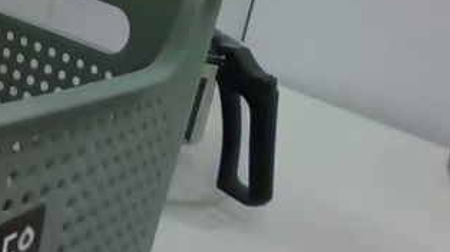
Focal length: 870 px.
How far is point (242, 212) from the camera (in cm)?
64.1
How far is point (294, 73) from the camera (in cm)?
103.1
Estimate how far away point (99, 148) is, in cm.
33.6
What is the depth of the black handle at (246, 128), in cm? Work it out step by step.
Physical size ≈ 11.0 cm
Endpoints: (244, 48), (249, 205)
Apparent size = sqrt((249 - 244)^2 + (205 - 48)^2) = 157 px
Distance from the camera = focal length * physical size / apparent size = 870 * 11.0 / 157 = 61.0 cm
